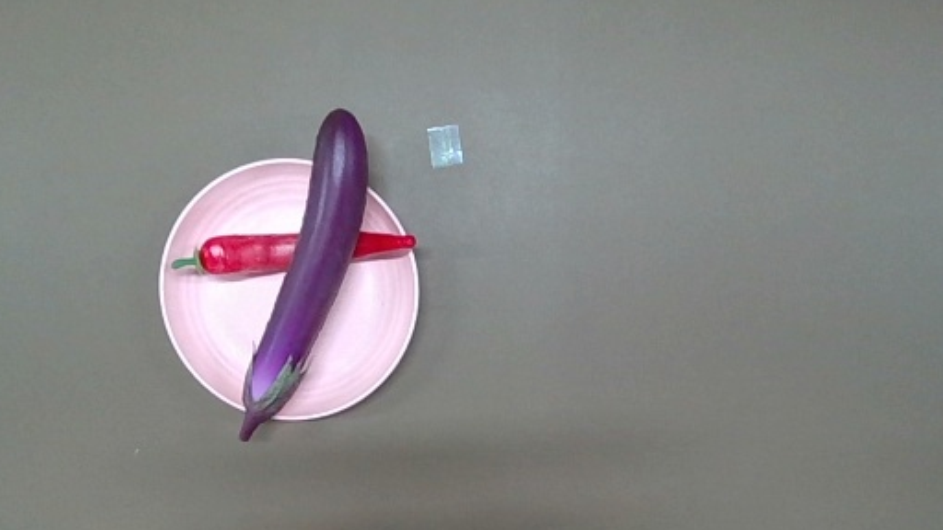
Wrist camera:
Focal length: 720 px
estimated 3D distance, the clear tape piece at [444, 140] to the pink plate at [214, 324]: 23.0 cm
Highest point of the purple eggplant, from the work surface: 6.7 cm
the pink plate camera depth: 56.3 cm
